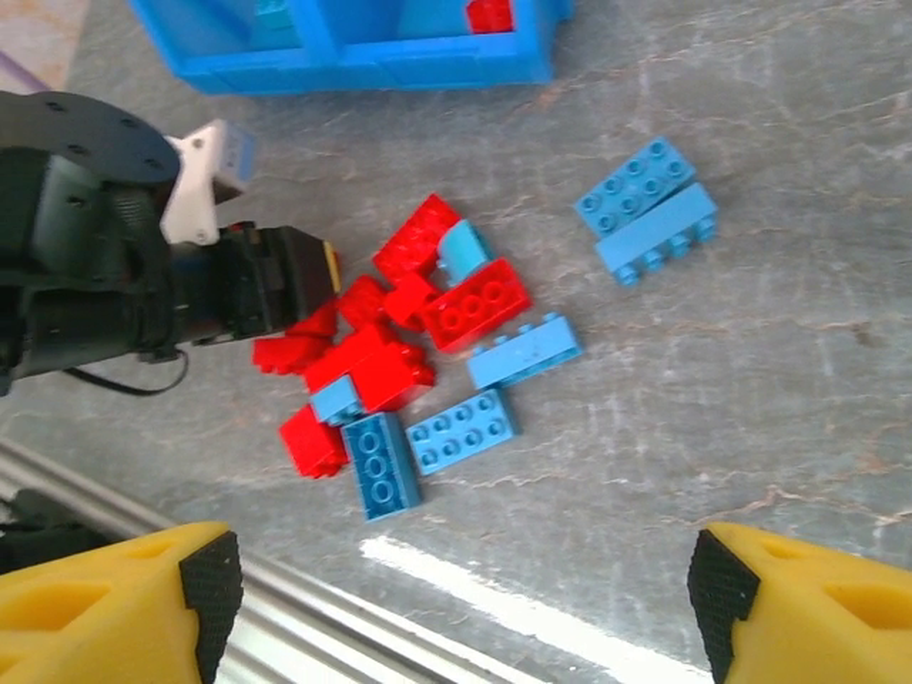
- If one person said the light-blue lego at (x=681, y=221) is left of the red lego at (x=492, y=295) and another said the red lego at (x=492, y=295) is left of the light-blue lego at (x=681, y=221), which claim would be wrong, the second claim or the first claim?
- The first claim.
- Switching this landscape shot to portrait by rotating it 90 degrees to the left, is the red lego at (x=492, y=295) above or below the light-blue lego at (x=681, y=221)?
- Below.
